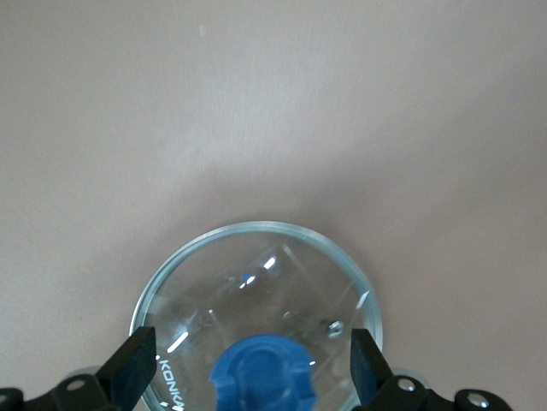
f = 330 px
- the blue knob located at column 263, row 377 compared to point column 185, row 216, nearer: The blue knob located at column 263, row 377.
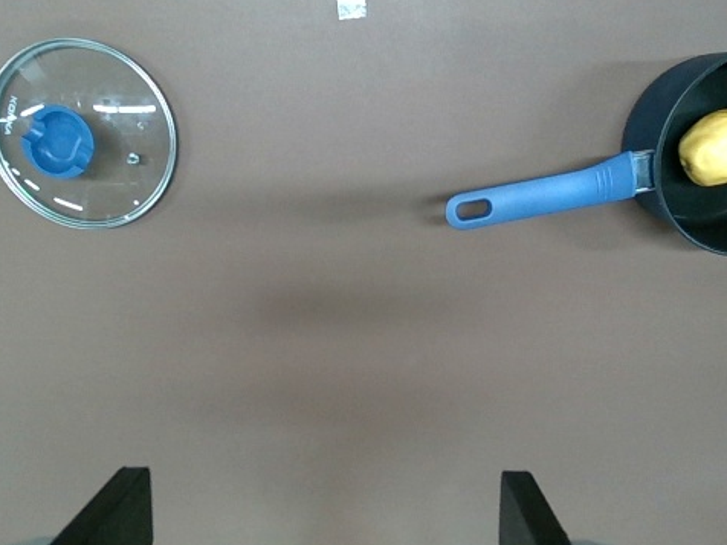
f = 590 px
- point column 257, row 5 compared to point column 283, row 303, nearer: Point column 257, row 5.
